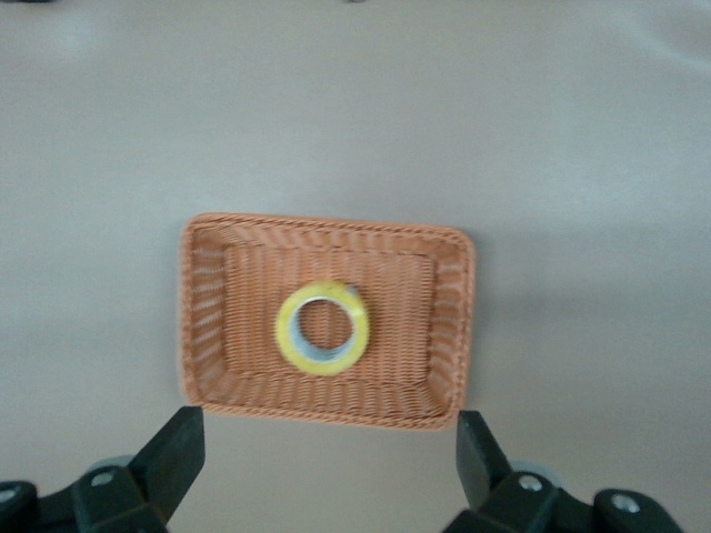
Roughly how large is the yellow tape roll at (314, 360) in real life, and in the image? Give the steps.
Real size ≈ 11.3 cm
Opposite edges: (276, 328), (369, 328)
Size in the image = 369 - 276 = 93 px
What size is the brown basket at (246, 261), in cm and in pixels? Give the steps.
Real size ≈ 34.6 cm
Opposite edges: (181, 311), (470, 331)
Size in the image = √((470 - 181)² + (331 - 311)²) = 290 px
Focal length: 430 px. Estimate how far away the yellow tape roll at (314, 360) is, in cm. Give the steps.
Depth = focal length · real size / size in the image = 430 · 11.3 / 93 = 52.2 cm
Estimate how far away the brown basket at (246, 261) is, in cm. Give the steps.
Depth = focal length · real size / size in the image = 430 · 34.6 / 290 = 51.3 cm
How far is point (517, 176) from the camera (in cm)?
54.5
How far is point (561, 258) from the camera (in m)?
0.553
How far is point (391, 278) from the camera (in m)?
0.559
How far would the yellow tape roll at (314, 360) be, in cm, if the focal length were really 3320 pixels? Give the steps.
Depth = focal length · real size / size in the image = 3320 · 11.3 / 93 = 403.4 cm
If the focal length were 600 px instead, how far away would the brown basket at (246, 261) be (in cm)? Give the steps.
Depth = focal length · real size / size in the image = 600 · 34.6 / 290 = 71.6 cm
